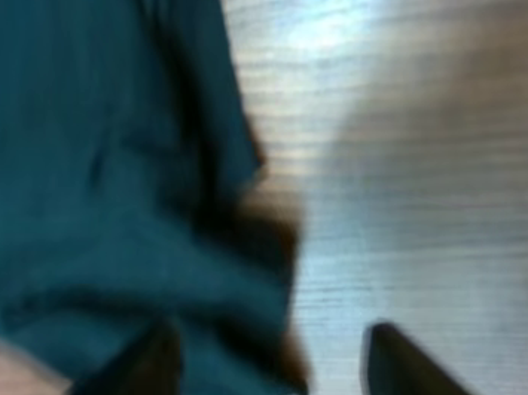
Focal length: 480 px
the cloth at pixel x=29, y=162 depth (inches) ... 7.1
the cloth side relative to gripper (left/right) ... left
